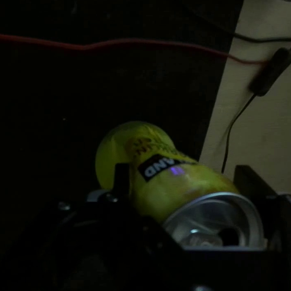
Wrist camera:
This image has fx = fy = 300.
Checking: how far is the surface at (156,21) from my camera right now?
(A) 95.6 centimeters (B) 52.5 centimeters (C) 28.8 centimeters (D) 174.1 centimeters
C
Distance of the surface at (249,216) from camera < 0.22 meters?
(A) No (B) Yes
B
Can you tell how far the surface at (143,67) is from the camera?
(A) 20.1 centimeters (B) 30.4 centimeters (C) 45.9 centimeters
B
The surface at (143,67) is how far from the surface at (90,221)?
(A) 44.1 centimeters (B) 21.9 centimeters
B
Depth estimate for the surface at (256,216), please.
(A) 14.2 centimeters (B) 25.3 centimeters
A
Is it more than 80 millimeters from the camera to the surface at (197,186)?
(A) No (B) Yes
B
